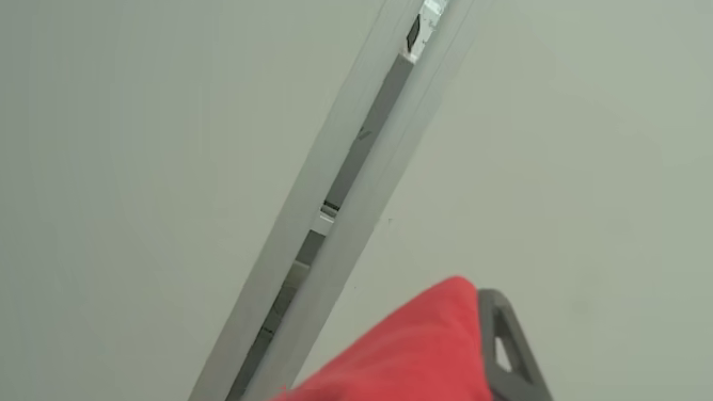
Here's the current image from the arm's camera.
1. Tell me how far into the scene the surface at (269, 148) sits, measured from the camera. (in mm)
496 millimeters
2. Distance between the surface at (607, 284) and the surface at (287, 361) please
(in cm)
41.3 centimeters
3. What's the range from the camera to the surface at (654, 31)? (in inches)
22.7 inches
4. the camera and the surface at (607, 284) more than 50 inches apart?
no
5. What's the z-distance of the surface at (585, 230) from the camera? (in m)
0.611 meters
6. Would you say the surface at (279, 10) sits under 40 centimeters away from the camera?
no
